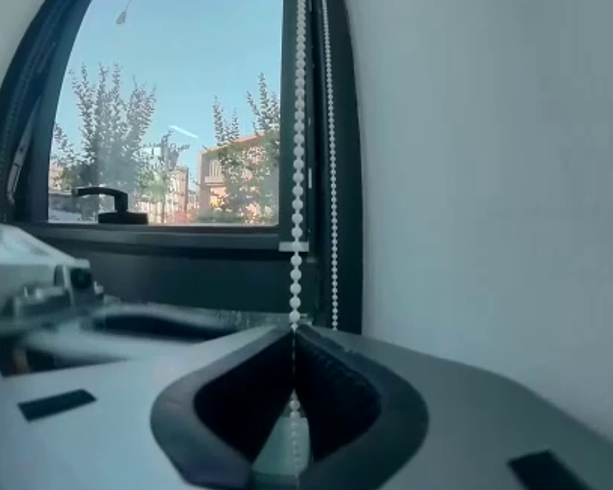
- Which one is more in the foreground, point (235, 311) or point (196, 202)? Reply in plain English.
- Should be point (235, 311).
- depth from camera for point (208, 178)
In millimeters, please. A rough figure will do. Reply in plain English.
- Roughly 342 millimetres.
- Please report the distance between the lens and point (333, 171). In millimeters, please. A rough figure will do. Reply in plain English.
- Point (333, 171) sits about 199 millimetres away.
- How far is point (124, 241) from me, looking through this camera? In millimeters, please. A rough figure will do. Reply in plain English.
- It's about 248 millimetres away.
